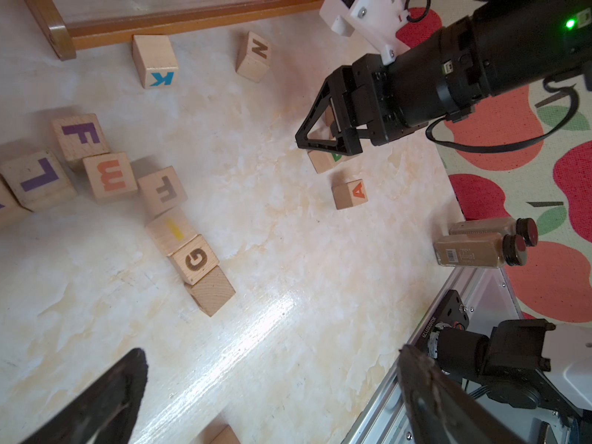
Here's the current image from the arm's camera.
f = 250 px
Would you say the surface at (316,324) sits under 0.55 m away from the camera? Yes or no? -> yes
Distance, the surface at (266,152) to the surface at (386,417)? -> 0.368 m
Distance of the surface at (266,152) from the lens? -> 0.287 m
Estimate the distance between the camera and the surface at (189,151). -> 0.236 m
